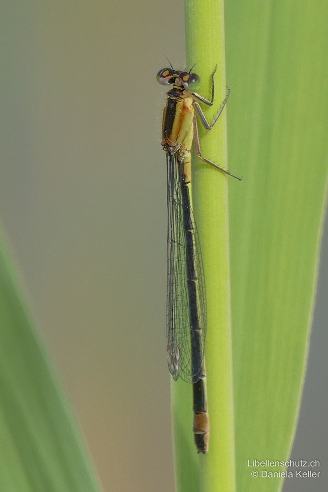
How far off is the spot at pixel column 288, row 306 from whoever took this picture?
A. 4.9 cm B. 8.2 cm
A
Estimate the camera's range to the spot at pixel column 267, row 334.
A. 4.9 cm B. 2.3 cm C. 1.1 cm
A
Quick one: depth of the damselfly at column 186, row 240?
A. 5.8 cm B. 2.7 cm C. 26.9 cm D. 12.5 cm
A
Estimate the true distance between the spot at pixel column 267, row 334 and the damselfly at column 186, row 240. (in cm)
1.2 cm
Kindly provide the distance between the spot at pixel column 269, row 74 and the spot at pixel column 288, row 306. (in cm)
1.7 cm
